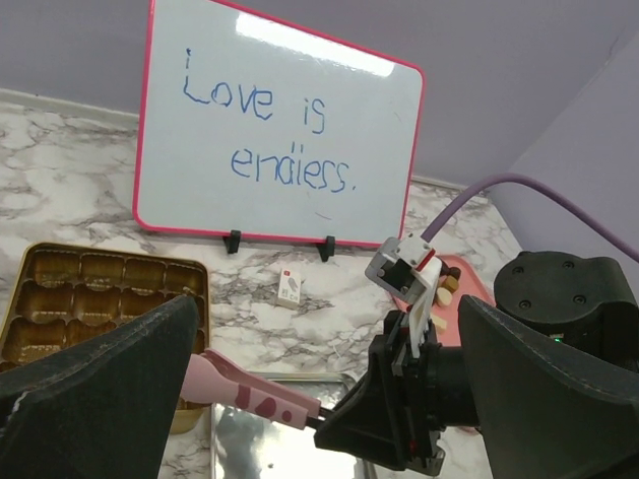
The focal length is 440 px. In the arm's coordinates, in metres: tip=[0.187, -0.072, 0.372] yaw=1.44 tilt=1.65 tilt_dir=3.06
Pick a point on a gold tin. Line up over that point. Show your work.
Gold tin: pixel (87, 288)
Spot straight below the gripper: below the image
Gap right in the image ≈ -0.129 m
Gap up in the image ≈ 0.198 m
Image right, in the arm's axes = (cos(yaw), sin(yaw)) = (cos(1.44), sin(1.44)) = (0.130, 0.991)
Image up, in the arm's axes = (-sin(yaw), cos(yaw)) = (-0.991, 0.130)
Move = gap right × image right + gap up × image up = -0.129 × (0.130, 0.991) + 0.198 × (-0.991, 0.130) = (-0.213, -0.102) m
Goal = tip + move = (0.187, -0.072) + (-0.213, -0.102) = (-0.026, -0.174) m
Distance to move = √((-0.213)² + (-0.102)²) = 0.236 m
Lined up before the move (within 0.02 m)? 0.236 ≥ 0.02, so no
